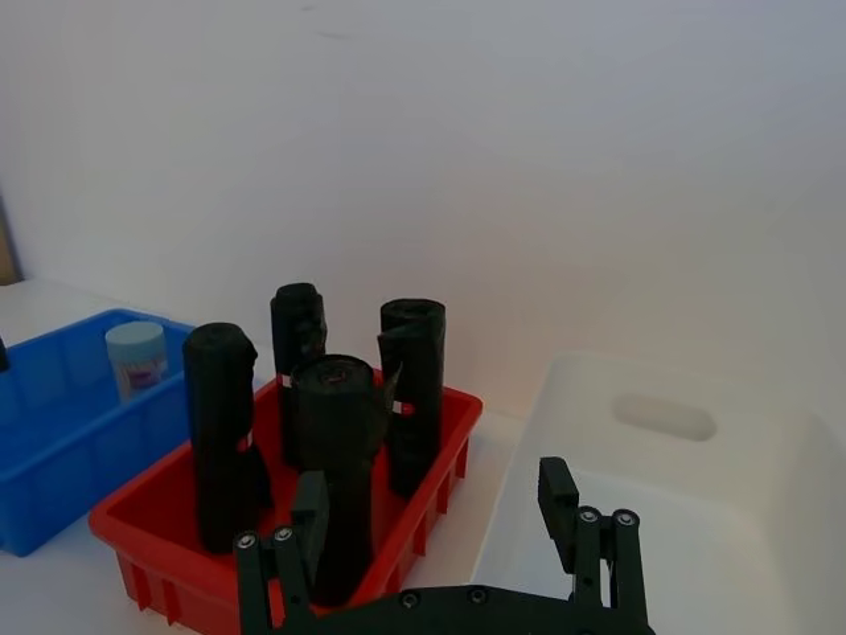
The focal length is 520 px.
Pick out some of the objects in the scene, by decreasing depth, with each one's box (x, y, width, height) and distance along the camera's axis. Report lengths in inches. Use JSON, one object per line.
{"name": "small plastic jar", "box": [106, 321, 62, 81], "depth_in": 18.6}
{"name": "white plastic bin", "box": [475, 353, 371, 282], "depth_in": 16.1}
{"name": "black plastic bag roll", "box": [271, 283, 56, 185], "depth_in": 15.3}
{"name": "blue plastic basket", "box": [0, 310, 192, 246], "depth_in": 14.2}
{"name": "black plastic bag roll", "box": [378, 299, 67, 200], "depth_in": 14.1}
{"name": "black plastic bag roll", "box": [182, 323, 90, 230], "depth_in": 13.4}
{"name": "red plastic basket", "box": [90, 382, 392, 253], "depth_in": 13.1}
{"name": "black plastic bag roll", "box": [292, 355, 101, 251], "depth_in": 10.6}

